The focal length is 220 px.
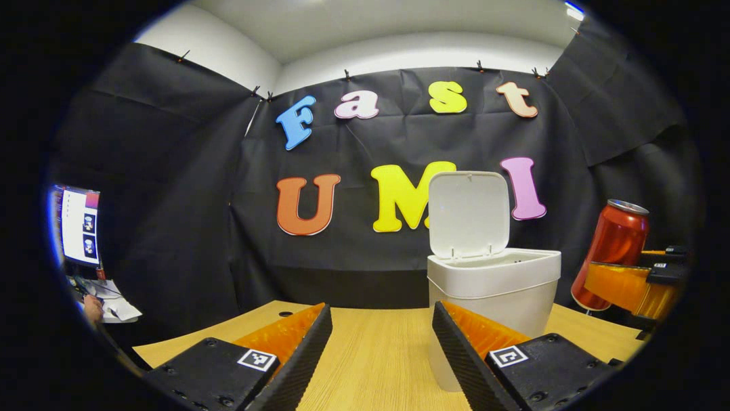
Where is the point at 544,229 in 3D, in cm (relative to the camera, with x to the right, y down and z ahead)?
(67.5, 9.4, 60.3)

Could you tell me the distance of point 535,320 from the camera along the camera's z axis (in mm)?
182

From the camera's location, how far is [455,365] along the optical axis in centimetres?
7.7

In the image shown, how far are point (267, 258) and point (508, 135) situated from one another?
116.8 cm

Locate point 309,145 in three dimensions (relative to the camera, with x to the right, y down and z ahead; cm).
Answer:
(-25.4, -30.9, 92.0)

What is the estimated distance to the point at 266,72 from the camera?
1.270m

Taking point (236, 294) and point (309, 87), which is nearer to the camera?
point (236, 294)

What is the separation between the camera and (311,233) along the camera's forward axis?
80.0 cm

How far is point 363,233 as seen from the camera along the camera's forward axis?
757 mm

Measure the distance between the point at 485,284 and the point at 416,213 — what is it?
1.800 ft

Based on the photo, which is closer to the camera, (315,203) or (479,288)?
(479,288)

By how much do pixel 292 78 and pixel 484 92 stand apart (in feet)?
4.115

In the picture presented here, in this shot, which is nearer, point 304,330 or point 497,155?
point 304,330

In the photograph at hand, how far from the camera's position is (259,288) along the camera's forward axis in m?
0.805

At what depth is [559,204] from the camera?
59.1cm

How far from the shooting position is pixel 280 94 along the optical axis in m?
1.027

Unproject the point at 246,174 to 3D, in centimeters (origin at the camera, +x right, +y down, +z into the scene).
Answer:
(-55.8, -17.1, 89.7)

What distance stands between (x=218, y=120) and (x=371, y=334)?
1.164m

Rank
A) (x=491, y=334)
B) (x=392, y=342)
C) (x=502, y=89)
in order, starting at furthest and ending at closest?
(x=502, y=89) > (x=392, y=342) > (x=491, y=334)

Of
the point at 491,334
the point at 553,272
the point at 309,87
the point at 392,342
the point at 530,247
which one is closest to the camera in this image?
the point at 491,334

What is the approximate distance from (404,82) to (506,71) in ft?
1.930

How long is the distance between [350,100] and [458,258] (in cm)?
91.3

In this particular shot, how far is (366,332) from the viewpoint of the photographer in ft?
1.575
